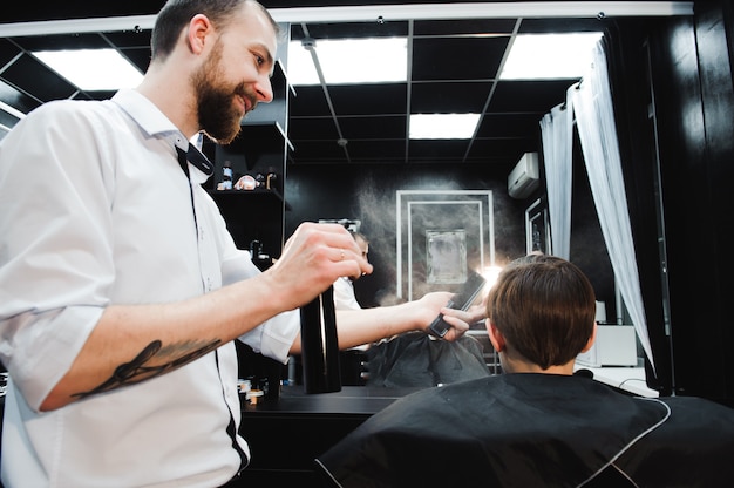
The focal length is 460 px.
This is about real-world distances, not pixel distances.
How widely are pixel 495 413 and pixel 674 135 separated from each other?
7.07 ft

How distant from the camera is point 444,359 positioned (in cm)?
290

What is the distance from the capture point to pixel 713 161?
217 centimetres

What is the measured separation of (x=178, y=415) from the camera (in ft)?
2.67

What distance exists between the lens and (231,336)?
0.66 m

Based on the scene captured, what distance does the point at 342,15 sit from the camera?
2.34 meters

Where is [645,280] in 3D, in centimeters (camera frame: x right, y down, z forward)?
(152, 20, 249)

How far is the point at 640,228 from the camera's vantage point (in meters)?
2.51

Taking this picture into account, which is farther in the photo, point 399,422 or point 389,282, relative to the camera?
point 389,282

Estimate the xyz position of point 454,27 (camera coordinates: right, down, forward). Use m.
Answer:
(0.60, -1.49, 3.15)

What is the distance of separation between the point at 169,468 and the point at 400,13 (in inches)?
87.9

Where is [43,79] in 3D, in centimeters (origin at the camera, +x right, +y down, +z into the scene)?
(-272, -139, 386)

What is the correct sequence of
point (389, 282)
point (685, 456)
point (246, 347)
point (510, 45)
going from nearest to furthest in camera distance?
point (685, 456) < point (246, 347) < point (510, 45) < point (389, 282)

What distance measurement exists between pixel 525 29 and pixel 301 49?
1.62 metres

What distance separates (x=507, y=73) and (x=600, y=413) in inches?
129

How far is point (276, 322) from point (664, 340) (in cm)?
220

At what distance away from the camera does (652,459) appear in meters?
0.98

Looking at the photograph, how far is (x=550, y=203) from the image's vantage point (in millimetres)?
3781

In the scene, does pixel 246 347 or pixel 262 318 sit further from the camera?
pixel 246 347

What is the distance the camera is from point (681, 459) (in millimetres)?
981

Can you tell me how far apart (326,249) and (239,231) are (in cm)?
213

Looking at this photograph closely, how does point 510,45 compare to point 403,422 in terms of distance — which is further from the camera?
point 510,45

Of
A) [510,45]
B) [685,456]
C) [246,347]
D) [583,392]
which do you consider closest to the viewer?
[685,456]
